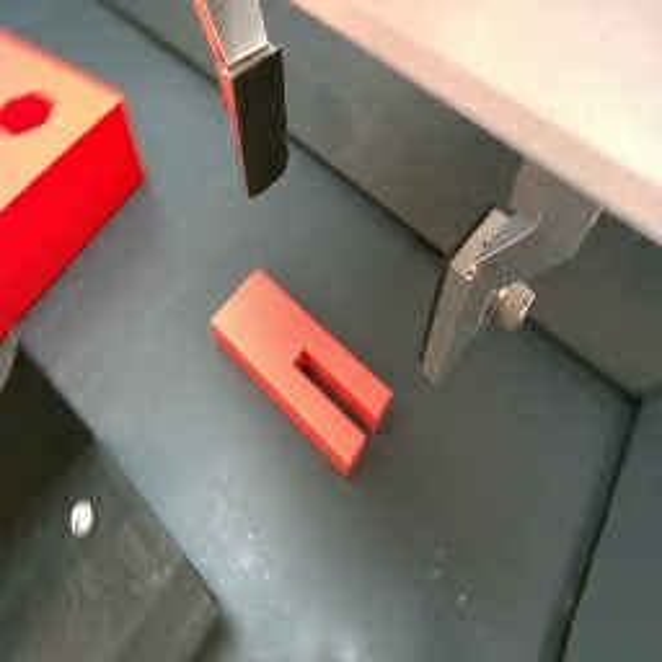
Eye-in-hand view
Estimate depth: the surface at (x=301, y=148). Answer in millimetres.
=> 321
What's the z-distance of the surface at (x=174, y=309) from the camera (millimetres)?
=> 252
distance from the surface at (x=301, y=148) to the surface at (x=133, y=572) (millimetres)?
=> 247
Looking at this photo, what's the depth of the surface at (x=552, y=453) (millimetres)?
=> 219
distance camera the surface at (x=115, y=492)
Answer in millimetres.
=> 196
